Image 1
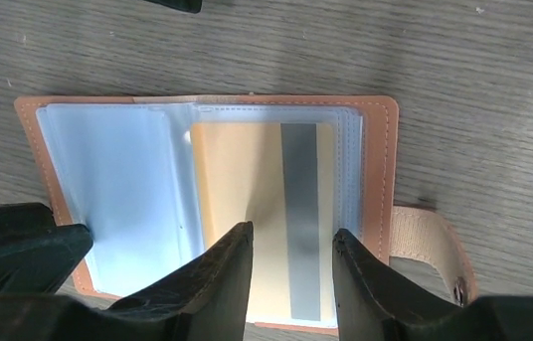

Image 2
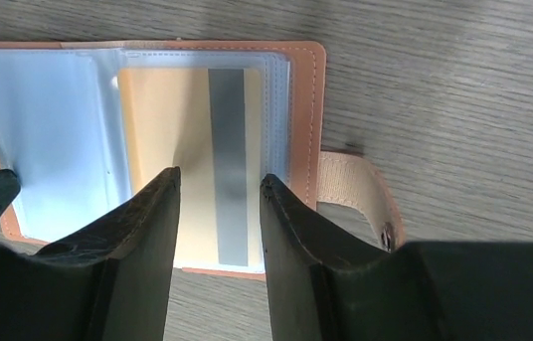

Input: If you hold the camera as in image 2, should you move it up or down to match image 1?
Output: Up
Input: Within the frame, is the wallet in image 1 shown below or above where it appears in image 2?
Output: Below
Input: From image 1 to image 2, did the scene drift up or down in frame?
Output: Up
